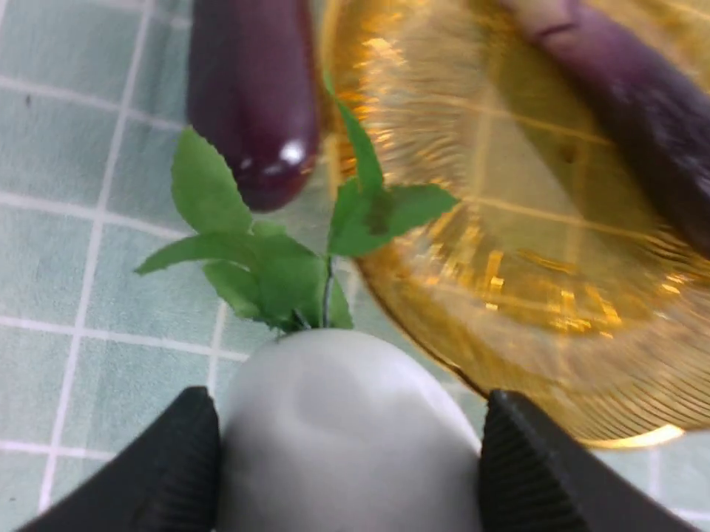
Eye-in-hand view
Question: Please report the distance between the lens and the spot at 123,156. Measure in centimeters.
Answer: 24.2 cm.

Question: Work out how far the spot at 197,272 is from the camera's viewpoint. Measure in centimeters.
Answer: 24.5 cm.

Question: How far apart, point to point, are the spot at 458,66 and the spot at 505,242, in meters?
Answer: 0.079 m.

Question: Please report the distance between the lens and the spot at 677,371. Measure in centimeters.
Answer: 28.3 cm.

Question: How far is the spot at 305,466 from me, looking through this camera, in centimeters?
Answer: 10.2 cm.

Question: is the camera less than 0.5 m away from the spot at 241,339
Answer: Yes.

